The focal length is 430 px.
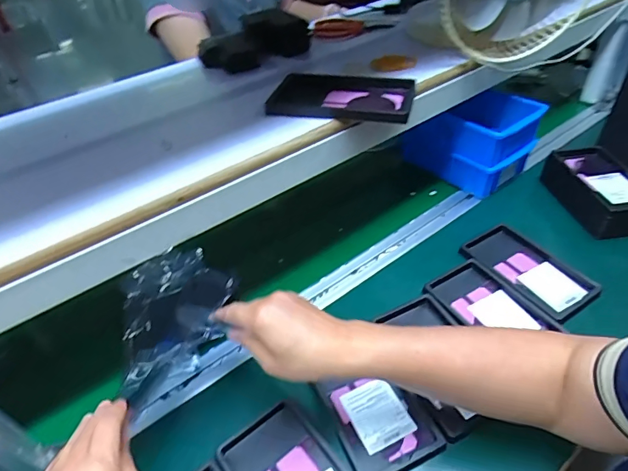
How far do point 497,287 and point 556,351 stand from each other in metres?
0.20

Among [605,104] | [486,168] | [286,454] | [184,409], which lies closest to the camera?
[286,454]

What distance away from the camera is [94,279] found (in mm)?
388

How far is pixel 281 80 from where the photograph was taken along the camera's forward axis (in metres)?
0.55

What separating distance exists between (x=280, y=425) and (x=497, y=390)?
218 millimetres

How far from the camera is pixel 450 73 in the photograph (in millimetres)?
554

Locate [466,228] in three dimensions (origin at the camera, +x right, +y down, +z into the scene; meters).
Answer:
(0.233, -0.010, 0.660)

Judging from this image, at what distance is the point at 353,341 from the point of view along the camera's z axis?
37.3cm

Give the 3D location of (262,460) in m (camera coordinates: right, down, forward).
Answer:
(-0.051, 0.225, 0.432)

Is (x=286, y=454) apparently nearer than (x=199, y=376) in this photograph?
Yes

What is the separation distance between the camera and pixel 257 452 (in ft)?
1.43

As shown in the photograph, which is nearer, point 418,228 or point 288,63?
point 288,63

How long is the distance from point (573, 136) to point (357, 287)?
1.820ft

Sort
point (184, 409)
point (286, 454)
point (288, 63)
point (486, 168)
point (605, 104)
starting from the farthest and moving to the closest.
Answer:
1. point (605, 104)
2. point (486, 168)
3. point (288, 63)
4. point (184, 409)
5. point (286, 454)

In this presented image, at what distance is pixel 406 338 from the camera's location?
381mm

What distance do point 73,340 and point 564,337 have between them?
0.87 metres

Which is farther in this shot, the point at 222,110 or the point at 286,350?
the point at 222,110

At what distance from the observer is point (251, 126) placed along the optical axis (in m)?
0.48

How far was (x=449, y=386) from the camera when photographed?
1.232 feet

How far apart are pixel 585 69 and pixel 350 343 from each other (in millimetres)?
916

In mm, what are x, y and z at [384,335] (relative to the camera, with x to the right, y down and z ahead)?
(62, 88, 382)

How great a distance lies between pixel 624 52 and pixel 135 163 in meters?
0.97

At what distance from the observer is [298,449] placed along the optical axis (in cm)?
43.3
